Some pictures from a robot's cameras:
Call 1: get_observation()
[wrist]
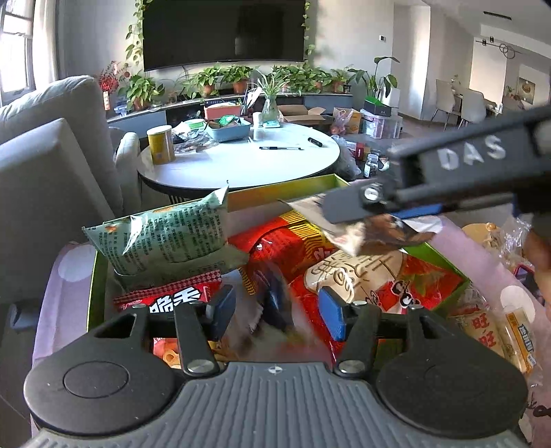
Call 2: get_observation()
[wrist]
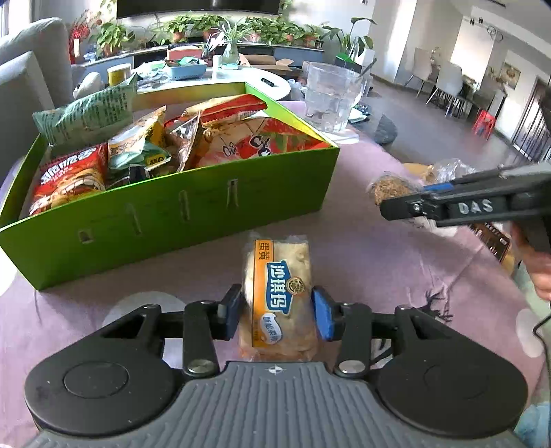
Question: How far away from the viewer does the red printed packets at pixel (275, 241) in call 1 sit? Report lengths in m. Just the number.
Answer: 0.241

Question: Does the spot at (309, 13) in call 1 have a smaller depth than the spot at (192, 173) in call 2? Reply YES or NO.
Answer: NO

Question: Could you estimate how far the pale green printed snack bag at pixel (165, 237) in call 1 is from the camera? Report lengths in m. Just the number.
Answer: 0.178

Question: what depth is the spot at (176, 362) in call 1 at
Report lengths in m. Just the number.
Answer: 0.126

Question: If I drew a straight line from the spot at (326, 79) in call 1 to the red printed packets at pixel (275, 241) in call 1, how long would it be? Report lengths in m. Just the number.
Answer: 2.622

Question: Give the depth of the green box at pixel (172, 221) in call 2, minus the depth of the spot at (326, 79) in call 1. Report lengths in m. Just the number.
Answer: -2.107

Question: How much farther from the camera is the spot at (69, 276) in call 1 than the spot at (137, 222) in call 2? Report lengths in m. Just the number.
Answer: 0.079

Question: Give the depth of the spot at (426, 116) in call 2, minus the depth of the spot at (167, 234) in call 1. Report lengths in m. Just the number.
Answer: 2.675

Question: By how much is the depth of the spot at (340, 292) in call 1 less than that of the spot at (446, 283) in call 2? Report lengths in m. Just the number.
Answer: 0.030

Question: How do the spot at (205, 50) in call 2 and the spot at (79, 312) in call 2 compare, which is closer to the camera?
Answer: spot at (79, 312) in call 2

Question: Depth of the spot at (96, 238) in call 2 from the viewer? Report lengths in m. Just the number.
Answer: 0.152

